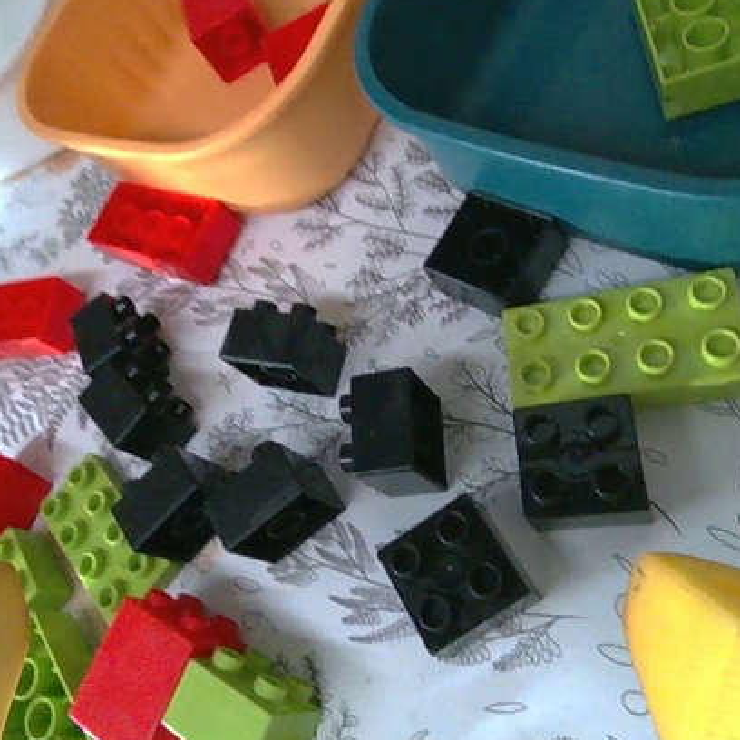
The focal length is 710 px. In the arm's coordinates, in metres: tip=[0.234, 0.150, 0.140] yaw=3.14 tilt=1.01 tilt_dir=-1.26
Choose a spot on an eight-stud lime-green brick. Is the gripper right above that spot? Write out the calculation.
Eight-stud lime-green brick: pixel (668, 341)
Where the gripper would land: (530, 650)
Error right in the image ≈ 0.054 m
Error up in the image ≈ 0.073 m
Image right, in the arm's axes = (cos(yaw), sin(yaw)) = (cos(3.14), sin(3.14)) = (-1.000, 0.002)
Image up, in the arm's axes = (-sin(yaw), cos(yaw)) = (-0.002, -1.000)
Move = error right × image right + error up × image up = 0.054 × (-1.000, 0.002) + 0.073 × (-0.002, -1.000) = (-0.054, -0.073) m
New position = tip + move = (0.234, 0.150) + (-0.054, -0.073) = (0.180, 0.077) m
Length of the move = √((-0.054)² + (-0.073)²) = 0.091 m
Lined up (within 0.02 m)? 0.091 ≥ 0.02, so no
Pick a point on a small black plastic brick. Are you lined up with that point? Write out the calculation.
Small black plastic brick: pixel (454, 574)
Where the gripper would land: (530, 650)
Error right in the image ≈ -0.013 m
Error up in the image ≈ 0.019 m
Image right, in the arm's axes = (cos(yaw), sin(yaw)) = (cos(3.14), sin(3.14)) = (-1.000, 0.002)
Image up, in the arm's axes = (-sin(yaw), cos(yaw)) = (-0.002, -1.000)
Move = error right × image right + error up × image up = -0.013 × (-1.000, 0.002) + 0.019 × (-0.002, -1.000) = (0.013, -0.019) m
New position = tip + move = (0.234, 0.150) + (0.013, -0.019) = (0.247, 0.131) m
Length of the move = √(0.013² + (-0.019)²) = 0.023 m
Lined up (within 0.02 m)? 0.023 ≥ 0.02, so no
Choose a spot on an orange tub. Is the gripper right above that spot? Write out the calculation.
Orange tub: pixel (116, 84)
Where the gripper would land: (530, 650)
Error right in the image ≈ -0.152 m
Error up in the image ≈ 0.261 m
Image right, in the arm's axes = (cos(yaw), sin(yaw)) = (cos(3.14), sin(3.14)) = (-1.000, 0.002)
Image up, in the arm's axes = (-sin(yaw), cos(yaw)) = (-0.002, -1.000)
Move = error right × image right + error up × image up = -0.152 × (-1.000, 0.002) + 0.261 × (-0.002, -1.000) = (0.151, -0.261) m
New position = tip + move = (0.234, 0.150) + (0.151, -0.261) = (0.385, -0.111) m
Length of the move = √(0.151² + (-0.261)²) = 0.302 m
Lined up (within 0.02 m)? 0.302 ≥ 0.02, so no
